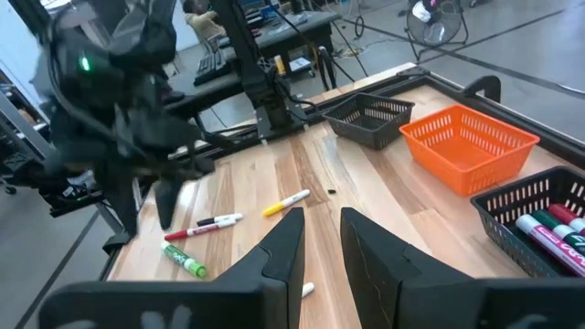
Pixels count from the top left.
Is the spot at column 239, row 175 less than 0.4 m from the camera? (yes/no)
No
Which has more distance from the camera: the spot at column 24, row 102 or the spot at column 354, row 220?
The spot at column 24, row 102
How far is the spot at column 432, row 167 from where the picture was taken?
0.441 m
Is distance camera to the spot at column 392, row 15 smaller than 7.4 m? (yes/no)
Yes
How far is the spot at column 530, row 130 from me, looking through this camera?
0.450 m
